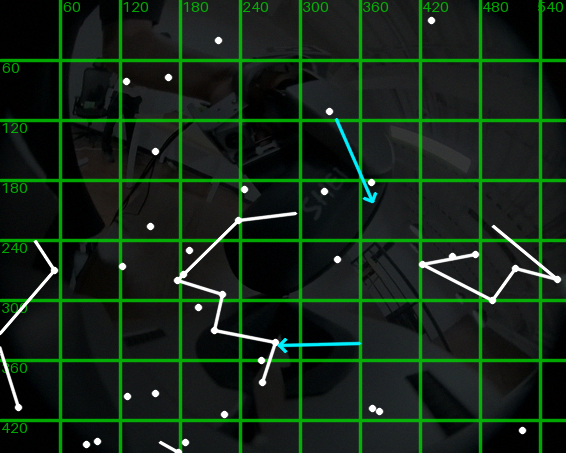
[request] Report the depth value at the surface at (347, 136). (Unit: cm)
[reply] about 8.6 cm
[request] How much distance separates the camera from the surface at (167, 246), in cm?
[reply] about 24.5 cm
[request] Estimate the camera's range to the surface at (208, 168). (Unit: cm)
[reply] about 195.7 cm
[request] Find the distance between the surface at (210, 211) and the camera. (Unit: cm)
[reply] about 42.6 cm
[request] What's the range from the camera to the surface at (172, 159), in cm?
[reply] about 170.4 cm
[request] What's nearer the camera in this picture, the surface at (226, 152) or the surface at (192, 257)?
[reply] the surface at (226, 152)
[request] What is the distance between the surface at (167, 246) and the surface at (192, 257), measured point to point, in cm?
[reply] about 6.4 cm
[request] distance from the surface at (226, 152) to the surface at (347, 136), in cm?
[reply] about 12.2 cm
